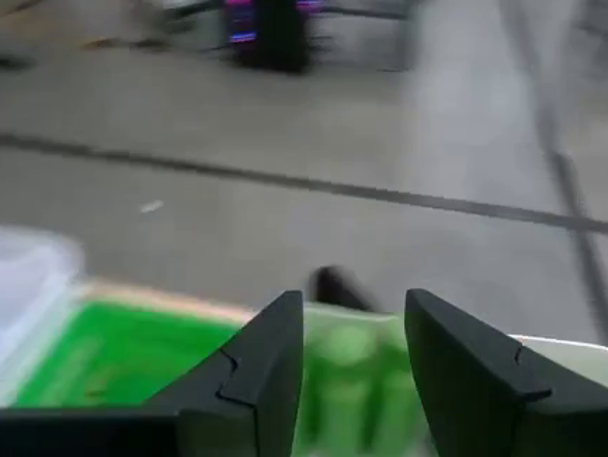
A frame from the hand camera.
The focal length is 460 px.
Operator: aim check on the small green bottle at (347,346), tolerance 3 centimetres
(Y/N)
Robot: N.
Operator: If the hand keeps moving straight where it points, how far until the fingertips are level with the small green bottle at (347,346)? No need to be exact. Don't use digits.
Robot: Seven centimetres.
